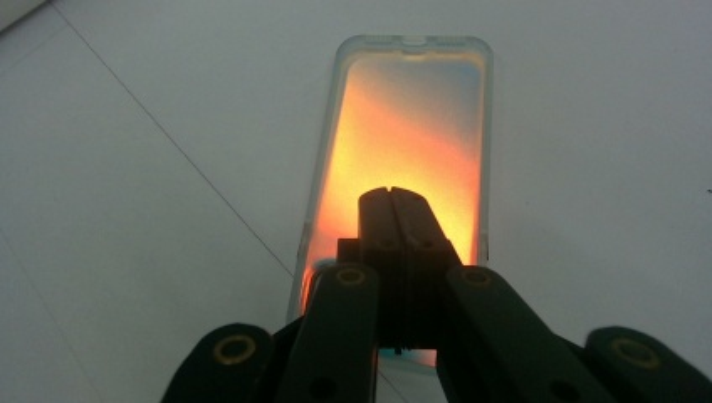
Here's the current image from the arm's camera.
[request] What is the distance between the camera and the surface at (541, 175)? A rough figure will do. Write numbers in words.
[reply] Sixteen centimetres
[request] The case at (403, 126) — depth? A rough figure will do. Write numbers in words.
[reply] Seventeen centimetres
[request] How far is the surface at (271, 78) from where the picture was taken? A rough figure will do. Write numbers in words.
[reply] Nineteen centimetres
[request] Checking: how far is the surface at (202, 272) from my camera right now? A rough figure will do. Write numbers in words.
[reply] Sixteen centimetres
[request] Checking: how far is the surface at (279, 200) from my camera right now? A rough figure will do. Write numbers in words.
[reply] Seventeen centimetres
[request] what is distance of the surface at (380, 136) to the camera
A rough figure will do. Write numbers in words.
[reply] Seventeen centimetres
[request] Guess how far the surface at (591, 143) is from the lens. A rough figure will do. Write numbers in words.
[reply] Sixteen centimetres
